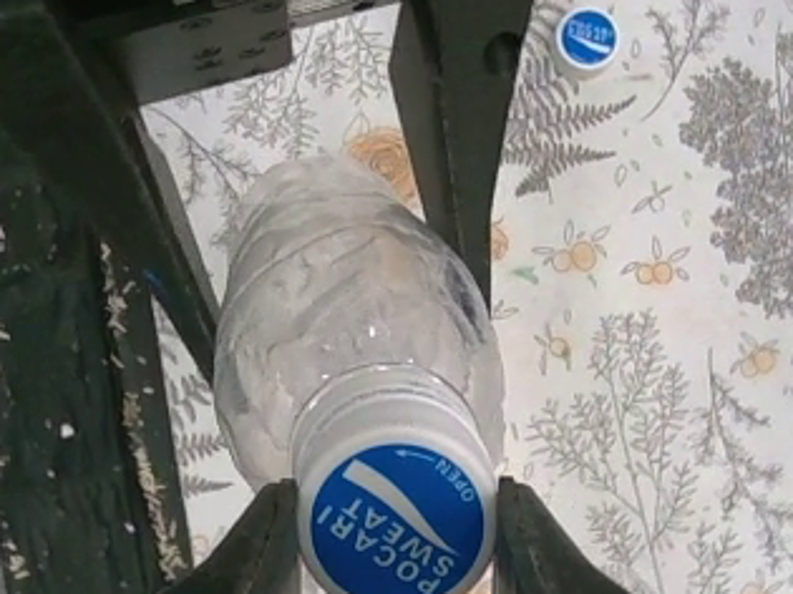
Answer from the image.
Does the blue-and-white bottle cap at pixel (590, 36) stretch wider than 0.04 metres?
Nope.
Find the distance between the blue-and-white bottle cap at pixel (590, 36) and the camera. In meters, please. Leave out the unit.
0.440
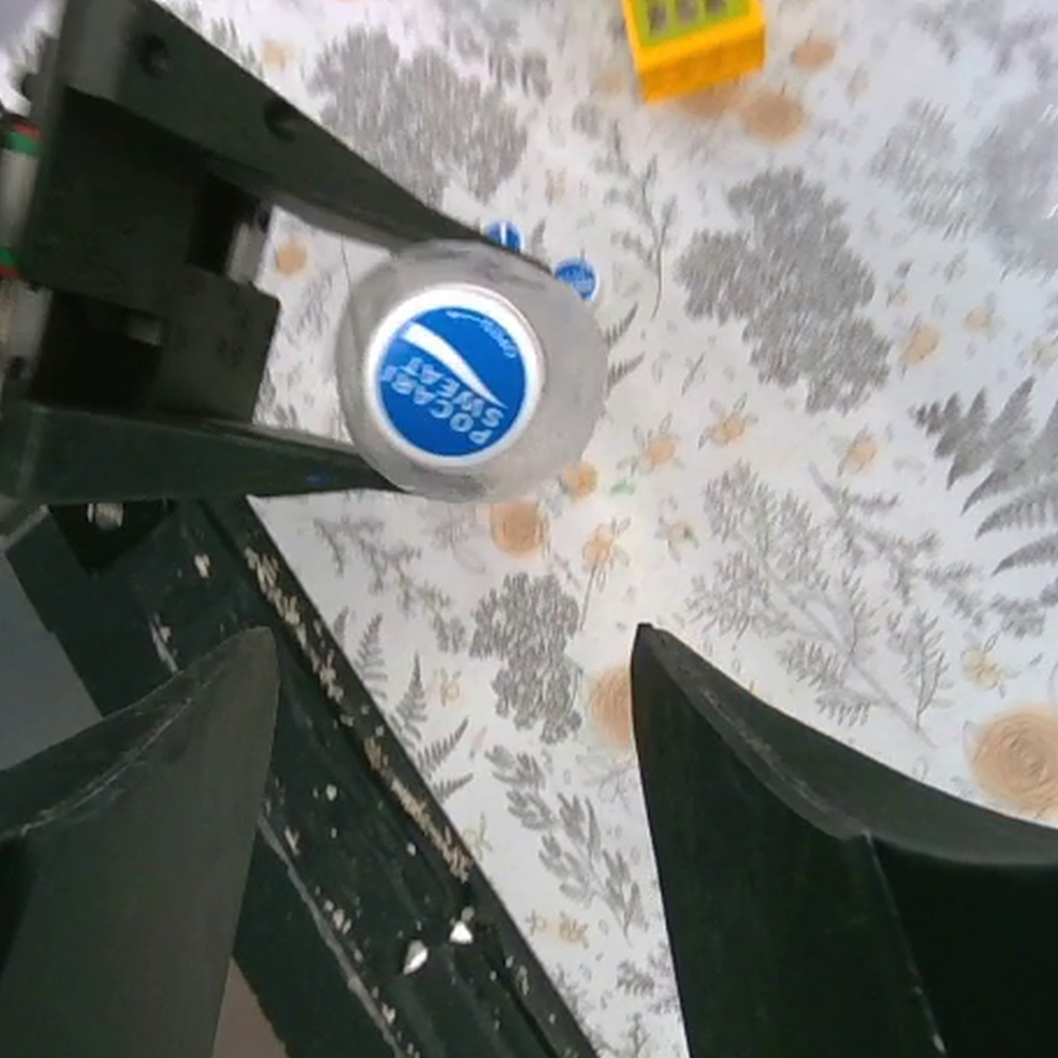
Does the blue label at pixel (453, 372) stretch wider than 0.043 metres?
Nope.
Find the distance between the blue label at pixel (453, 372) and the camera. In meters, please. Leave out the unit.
0.145
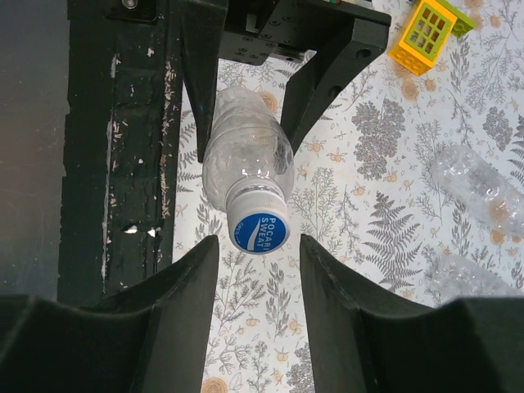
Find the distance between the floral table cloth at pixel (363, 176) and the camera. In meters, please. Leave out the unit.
0.487
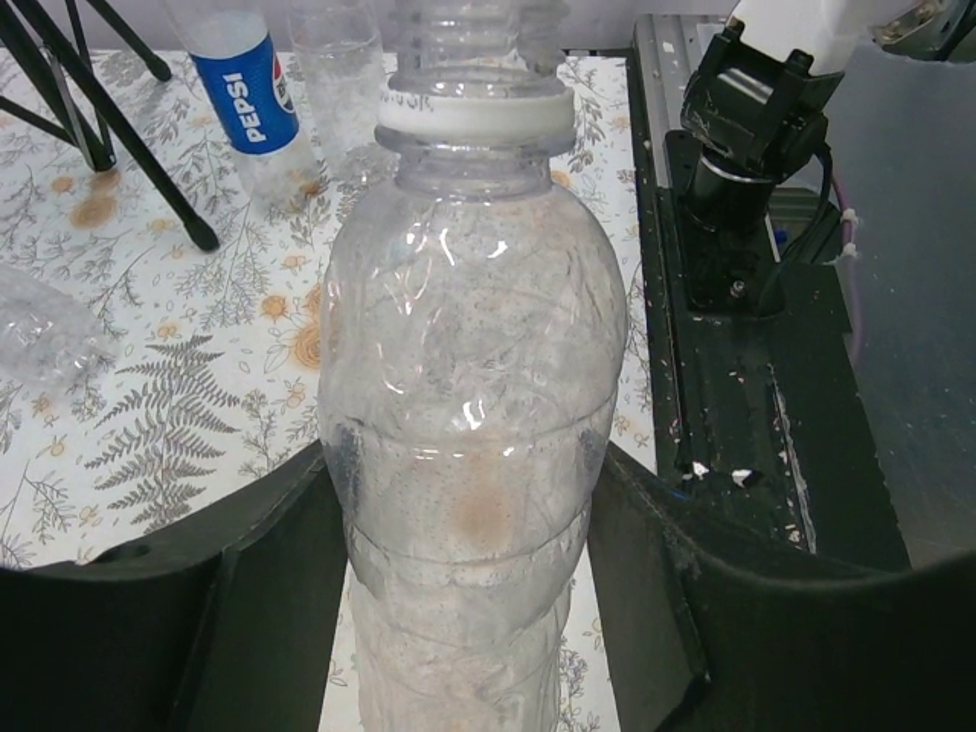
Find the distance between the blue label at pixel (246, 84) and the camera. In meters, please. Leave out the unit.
0.404
